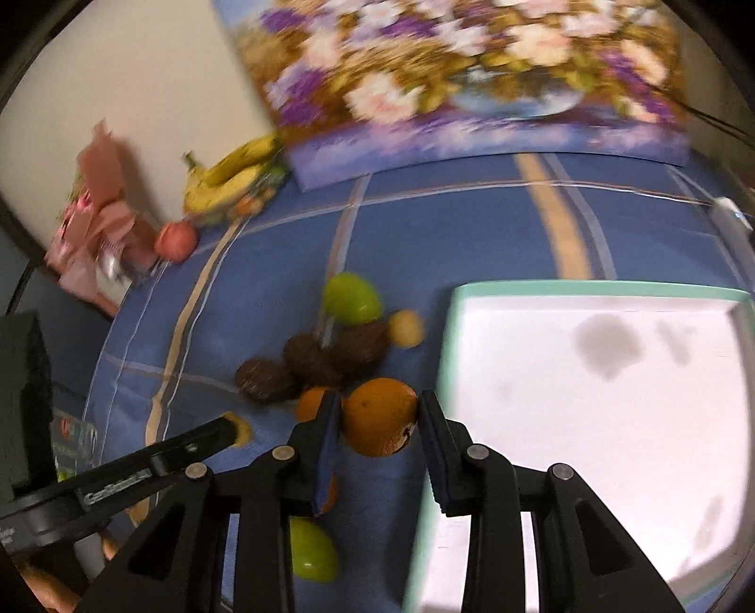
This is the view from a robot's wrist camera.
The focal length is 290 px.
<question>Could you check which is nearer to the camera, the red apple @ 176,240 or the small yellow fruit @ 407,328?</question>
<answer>The small yellow fruit</answer>
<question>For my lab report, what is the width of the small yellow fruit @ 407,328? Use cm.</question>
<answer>2.3 centimetres</answer>
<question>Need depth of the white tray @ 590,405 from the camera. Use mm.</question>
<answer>139 millimetres</answer>
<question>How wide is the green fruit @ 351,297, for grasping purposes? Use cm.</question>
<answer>4.4 centimetres</answer>
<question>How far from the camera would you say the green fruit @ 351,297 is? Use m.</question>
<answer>0.207 metres</answer>
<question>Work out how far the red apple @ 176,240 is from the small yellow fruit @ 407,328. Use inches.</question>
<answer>17.4 inches</answer>
